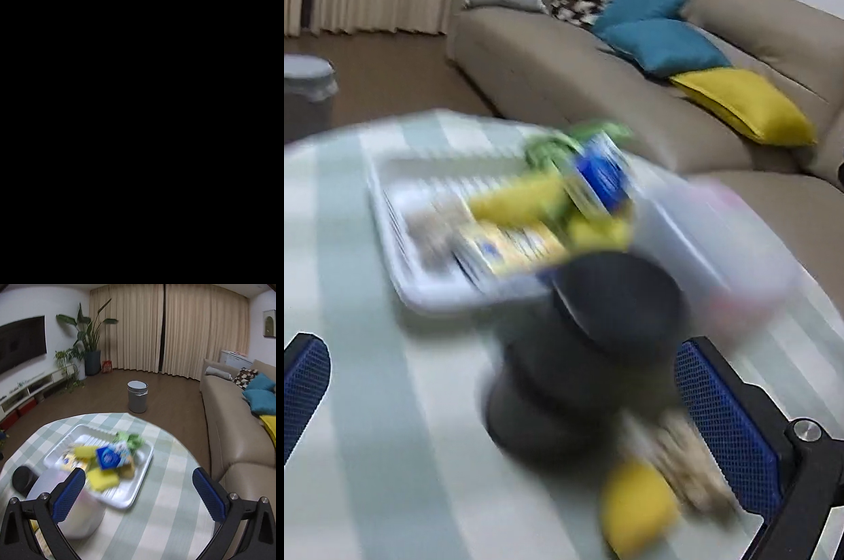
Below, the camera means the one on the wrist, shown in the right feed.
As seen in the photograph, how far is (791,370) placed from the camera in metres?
0.34

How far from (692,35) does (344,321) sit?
4.989 ft

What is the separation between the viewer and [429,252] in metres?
0.31

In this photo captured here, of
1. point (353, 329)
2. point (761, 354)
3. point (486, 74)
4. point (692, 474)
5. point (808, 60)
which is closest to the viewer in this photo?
point (692, 474)

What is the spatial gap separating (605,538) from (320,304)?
23.8 centimetres

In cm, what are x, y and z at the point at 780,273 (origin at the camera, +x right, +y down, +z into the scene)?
(12.8, 0.0, 22.5)

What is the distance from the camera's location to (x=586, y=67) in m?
1.14

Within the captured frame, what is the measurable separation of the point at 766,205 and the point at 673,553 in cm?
73.5

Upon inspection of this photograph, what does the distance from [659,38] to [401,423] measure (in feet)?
4.72

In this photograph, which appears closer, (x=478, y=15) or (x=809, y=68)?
(x=809, y=68)

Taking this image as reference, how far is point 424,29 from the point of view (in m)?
2.31

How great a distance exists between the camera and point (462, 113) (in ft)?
5.05

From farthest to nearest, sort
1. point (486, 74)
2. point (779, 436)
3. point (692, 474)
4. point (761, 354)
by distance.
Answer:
point (486, 74) → point (761, 354) → point (692, 474) → point (779, 436)

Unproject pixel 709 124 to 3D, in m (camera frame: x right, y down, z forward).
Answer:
(0.407, -0.404, 1.040)

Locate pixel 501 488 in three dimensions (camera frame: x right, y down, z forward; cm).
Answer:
(-3.0, 11.7, 21.2)

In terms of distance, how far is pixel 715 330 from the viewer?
0.691 feet

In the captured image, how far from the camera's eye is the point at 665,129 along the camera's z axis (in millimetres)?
946

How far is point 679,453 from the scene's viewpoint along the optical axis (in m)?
0.23

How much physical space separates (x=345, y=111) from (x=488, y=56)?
2.046 feet

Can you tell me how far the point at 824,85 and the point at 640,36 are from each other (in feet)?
2.17

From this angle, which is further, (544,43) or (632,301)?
(544,43)

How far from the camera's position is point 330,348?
0.24 m

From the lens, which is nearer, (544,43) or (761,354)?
(761,354)
